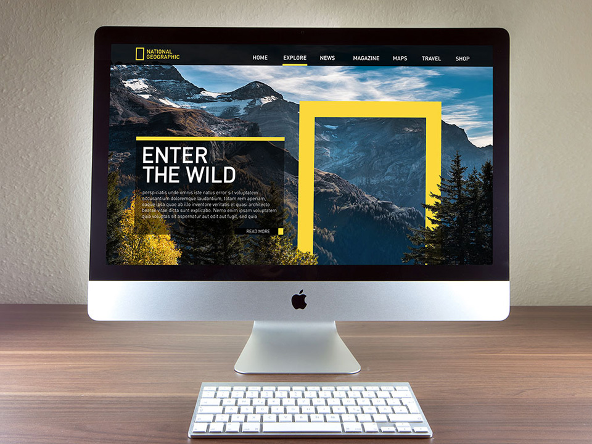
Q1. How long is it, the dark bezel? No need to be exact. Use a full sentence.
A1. The real-world length of the dark bezel comes to approximately 64cm.

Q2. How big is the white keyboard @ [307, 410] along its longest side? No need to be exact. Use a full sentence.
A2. The span of the white keyboard @ [307, 410] along its longest direction is 28cm.

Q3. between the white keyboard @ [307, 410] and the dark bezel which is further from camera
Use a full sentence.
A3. Between the white keyboard @ [307, 410] and the dark bezel, the greater distance from the camera belongs to the dark bezel.

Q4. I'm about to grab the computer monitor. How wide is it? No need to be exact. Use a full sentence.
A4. Edge to edge, the computer monitor spans 64cm.

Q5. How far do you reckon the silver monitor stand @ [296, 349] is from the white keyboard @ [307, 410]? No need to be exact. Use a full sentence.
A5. The direct distance between the silver monitor stand @ [296, 349] and the white keyboard @ [307, 410] works out to 21cm.

